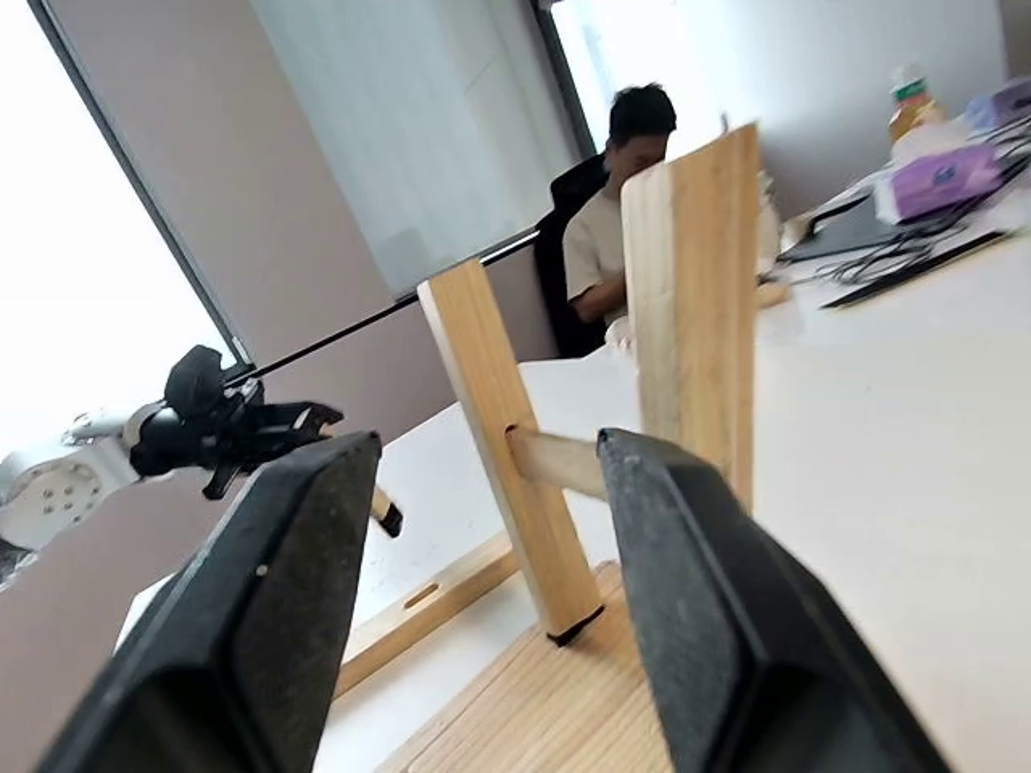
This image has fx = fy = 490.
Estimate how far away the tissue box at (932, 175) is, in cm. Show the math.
True span ~ 7.2 cm
Edge pixels: (927, 156), (943, 207)
Apparent span = sqrt((943 - 927)**2 + (207 - 156)**2) = 53 px
Distance = focal length * true span / apparent span = 490 * 7.2 / 53 = 66.6 cm
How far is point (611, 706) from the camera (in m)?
0.227
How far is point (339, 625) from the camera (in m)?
0.080
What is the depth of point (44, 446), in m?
0.380
